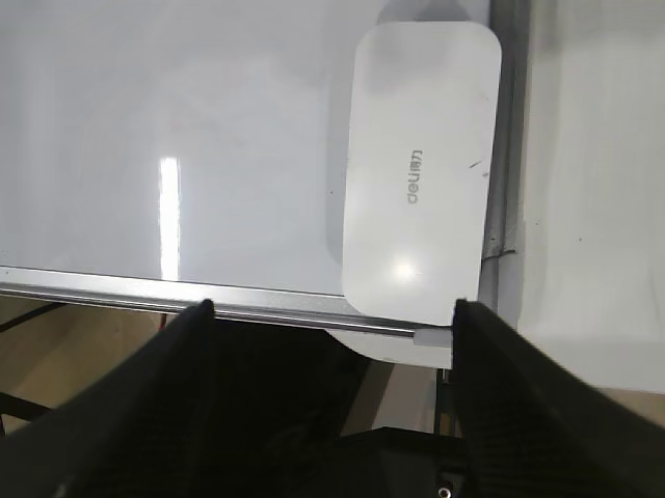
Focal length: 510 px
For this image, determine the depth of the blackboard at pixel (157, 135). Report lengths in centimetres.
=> 29.1 cm.
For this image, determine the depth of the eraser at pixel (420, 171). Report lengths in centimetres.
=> 22.0 cm.
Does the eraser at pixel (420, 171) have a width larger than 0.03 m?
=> Yes.
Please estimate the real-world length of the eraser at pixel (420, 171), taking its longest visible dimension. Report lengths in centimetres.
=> 13.3 cm.
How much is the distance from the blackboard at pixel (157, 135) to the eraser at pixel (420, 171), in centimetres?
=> 15.8 cm.
